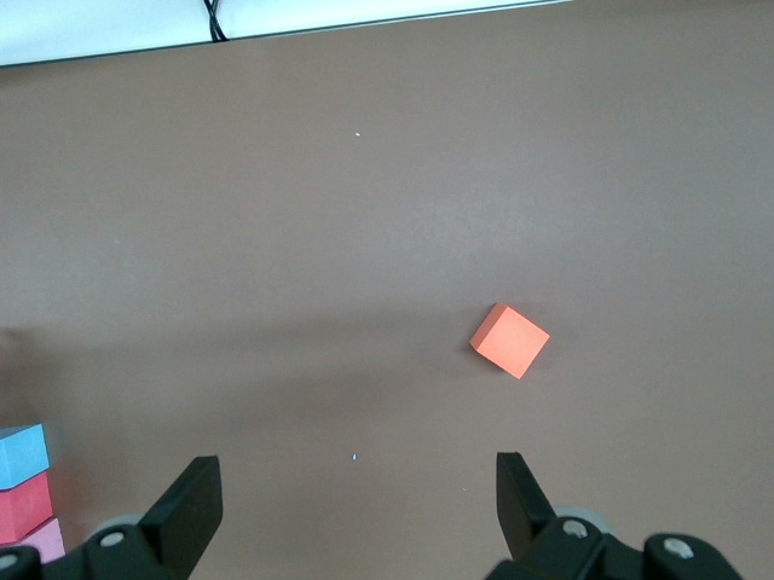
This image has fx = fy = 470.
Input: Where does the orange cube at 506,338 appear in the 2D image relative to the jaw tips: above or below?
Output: above
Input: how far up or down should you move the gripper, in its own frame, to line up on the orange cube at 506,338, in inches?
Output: 1.4 inches down
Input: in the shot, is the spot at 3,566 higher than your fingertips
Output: no
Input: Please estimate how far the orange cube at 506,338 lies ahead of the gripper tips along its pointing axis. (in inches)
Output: 14.1 inches
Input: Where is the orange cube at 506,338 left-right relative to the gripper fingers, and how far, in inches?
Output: 5.7 inches to the right
